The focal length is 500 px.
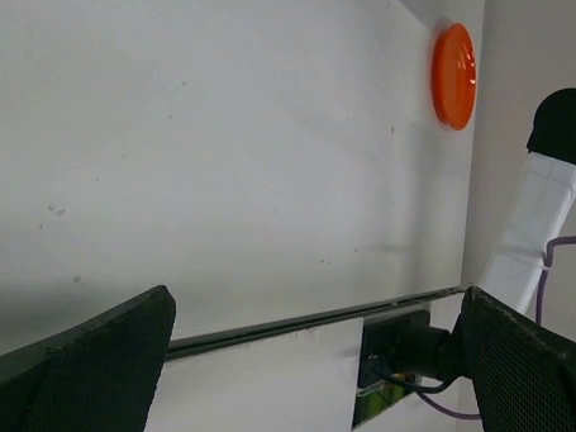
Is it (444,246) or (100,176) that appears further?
(444,246)

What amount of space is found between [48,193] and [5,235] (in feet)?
0.098

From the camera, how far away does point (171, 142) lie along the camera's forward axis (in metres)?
0.332

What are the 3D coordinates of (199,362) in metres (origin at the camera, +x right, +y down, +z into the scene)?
(-0.062, 0.104, 0.355)

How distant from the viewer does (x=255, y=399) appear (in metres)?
0.406

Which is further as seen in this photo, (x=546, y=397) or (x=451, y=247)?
(x=451, y=247)

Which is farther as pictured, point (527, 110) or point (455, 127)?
point (527, 110)

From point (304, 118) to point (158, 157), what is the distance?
0.161m

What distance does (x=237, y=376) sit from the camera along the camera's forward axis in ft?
1.270

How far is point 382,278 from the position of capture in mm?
592

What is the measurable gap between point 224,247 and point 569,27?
0.725 metres

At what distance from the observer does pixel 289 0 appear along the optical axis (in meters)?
0.418

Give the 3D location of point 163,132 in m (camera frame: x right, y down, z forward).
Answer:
(-0.078, -0.053, 0.327)

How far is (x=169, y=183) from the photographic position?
0.332m

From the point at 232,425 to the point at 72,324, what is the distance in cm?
16.2

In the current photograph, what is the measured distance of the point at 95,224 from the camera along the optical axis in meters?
0.293

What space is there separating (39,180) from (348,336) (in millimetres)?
350

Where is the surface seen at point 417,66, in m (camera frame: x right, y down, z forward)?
(0.164, -0.190, 0.626)

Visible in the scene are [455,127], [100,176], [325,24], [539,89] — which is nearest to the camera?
[100,176]

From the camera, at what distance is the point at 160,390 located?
329 mm

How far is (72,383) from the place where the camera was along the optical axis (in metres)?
0.095

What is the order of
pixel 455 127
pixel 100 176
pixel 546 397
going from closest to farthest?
pixel 546 397 < pixel 100 176 < pixel 455 127

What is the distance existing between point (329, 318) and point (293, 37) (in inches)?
10.44
